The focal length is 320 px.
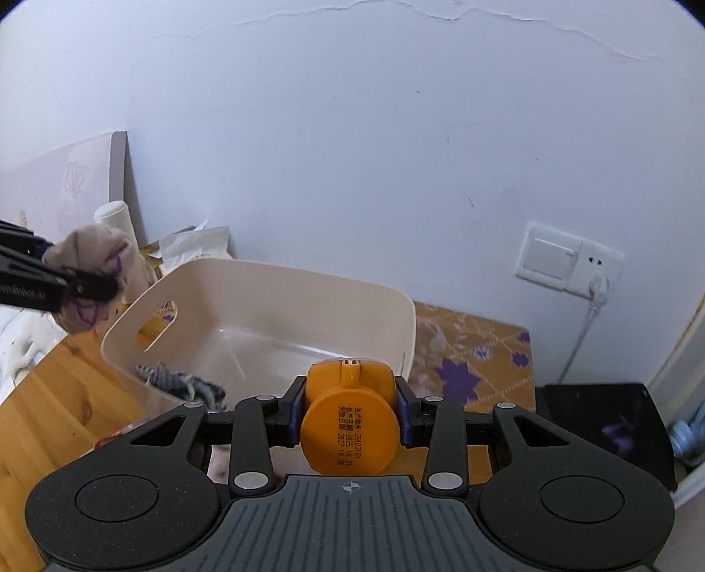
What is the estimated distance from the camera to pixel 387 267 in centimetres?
51.6

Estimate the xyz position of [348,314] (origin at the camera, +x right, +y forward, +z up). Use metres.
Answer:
(-0.002, 0.384, -0.006)

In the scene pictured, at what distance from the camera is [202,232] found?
0.46m

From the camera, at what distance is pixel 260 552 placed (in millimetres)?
40

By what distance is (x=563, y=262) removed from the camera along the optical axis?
0.40m

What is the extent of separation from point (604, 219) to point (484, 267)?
8.01 inches

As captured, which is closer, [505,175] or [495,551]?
[495,551]

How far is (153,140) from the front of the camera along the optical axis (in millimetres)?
512

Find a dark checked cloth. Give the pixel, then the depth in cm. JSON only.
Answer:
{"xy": [181, 381], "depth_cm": 25.4}

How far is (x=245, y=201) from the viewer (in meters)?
0.53

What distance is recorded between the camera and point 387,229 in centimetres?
48.1

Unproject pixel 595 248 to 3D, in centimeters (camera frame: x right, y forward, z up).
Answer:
(35.2, 37.4, 8.8)

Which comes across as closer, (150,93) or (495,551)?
(495,551)

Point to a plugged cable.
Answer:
(599,289)

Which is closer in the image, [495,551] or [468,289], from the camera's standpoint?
[495,551]

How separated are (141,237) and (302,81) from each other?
1.788 feet

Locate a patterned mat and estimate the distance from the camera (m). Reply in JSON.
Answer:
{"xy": [467, 357], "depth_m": 0.436}

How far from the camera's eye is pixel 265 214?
0.53 metres

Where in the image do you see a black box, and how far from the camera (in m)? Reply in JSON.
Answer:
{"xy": [608, 427], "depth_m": 0.385}

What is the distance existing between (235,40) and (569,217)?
56.6 cm

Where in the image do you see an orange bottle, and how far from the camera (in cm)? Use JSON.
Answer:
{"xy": [350, 414], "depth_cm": 9.8}

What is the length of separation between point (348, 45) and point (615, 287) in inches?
20.75
